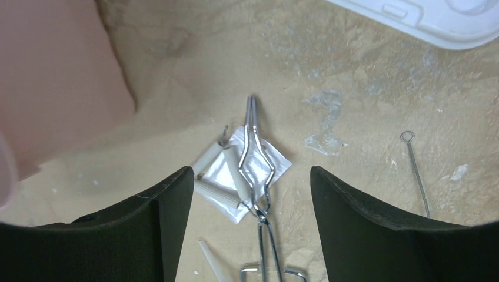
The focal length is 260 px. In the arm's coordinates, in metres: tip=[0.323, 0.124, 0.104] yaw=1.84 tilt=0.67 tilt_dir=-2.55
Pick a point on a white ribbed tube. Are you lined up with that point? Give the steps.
White ribbed tube: at (241, 184)
Spot straight below the gripper: (277, 136)
Error right in the picture: about -0.034 m
Error up in the picture: about -0.050 m
Picture right, in the arm's axes = (cos(yaw), sin(yaw)) = (cos(1.84), sin(1.84)) = (-0.266, 0.964)
Picture up, in the arm's axes = (-sin(yaw), cos(yaw)) = (-0.964, -0.266)
Move = error right * picture right + error up * picture up = -0.034 * (-0.266, 0.964) + (-0.050) * (-0.964, -0.266) = (0.057, -0.019) m
Target = tip + move = (0.323, 0.124) + (0.057, -0.019) = (0.380, 0.105) m
Distance to move = sqrt(0.057^2 + (-0.019)^2) = 0.060 m
Lined up (within 0.02 m)? 0.060 >= 0.02, so no
